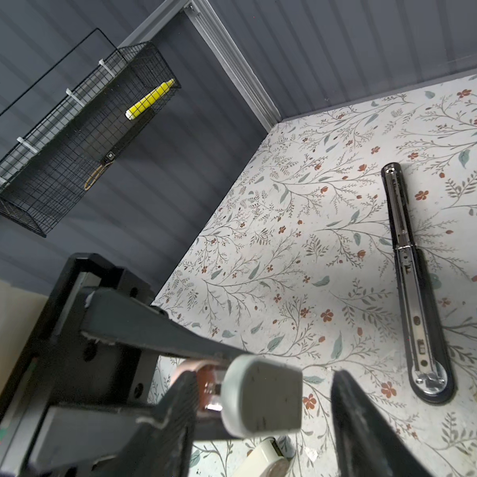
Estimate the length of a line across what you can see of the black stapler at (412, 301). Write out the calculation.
Real span ≈ 27.9 cm
Endpoints: (381, 170), (438, 405)
Span in the image = √((438 − 381)² + (405 − 170)²) = 242 px
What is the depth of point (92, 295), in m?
0.123
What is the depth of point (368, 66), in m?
0.572
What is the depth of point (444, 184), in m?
0.354
